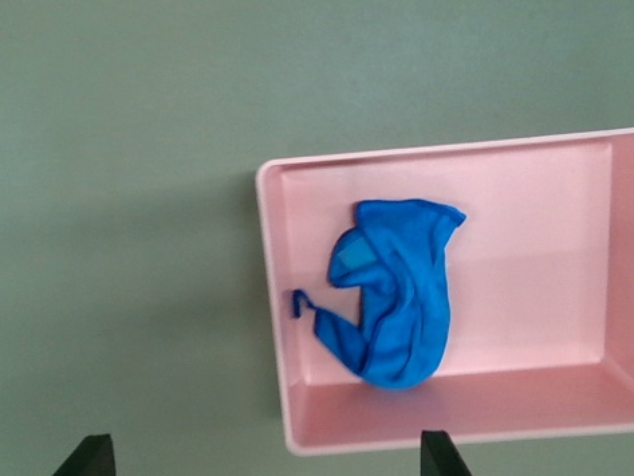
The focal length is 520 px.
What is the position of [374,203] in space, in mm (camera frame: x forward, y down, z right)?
(464, -31, 51)

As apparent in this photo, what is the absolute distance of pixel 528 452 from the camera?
1.752 feet

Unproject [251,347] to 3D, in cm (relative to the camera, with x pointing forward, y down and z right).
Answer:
(50.9, 10.9, -6.5)

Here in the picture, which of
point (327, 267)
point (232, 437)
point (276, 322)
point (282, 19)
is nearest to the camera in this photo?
point (276, 322)

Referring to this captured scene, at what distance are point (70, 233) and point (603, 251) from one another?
50.1 centimetres

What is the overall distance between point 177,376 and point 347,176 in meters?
0.26

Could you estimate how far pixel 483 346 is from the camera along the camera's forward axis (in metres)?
0.51

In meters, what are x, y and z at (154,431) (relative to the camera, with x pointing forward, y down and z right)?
(0.528, 0.201, -0.169)

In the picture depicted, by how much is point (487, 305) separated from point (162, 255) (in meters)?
0.31

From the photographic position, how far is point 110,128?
1.521 feet

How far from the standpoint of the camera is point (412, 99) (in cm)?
45.9

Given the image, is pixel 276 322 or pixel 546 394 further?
pixel 546 394

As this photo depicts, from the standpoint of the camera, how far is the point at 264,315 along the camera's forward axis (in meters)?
0.50

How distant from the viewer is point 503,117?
46.2 centimetres

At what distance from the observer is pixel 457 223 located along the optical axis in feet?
1.53

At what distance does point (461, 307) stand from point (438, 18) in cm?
26.1

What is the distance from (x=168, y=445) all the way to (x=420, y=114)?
415mm

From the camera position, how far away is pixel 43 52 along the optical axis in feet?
1.48

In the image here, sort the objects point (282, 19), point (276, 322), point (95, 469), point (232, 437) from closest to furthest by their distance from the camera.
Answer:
point (95, 469), point (276, 322), point (282, 19), point (232, 437)

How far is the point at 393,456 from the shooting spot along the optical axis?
0.54 meters

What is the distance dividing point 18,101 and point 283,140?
24.1cm

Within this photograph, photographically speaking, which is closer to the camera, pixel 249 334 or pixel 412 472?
pixel 249 334

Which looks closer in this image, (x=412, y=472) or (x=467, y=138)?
(x=467, y=138)
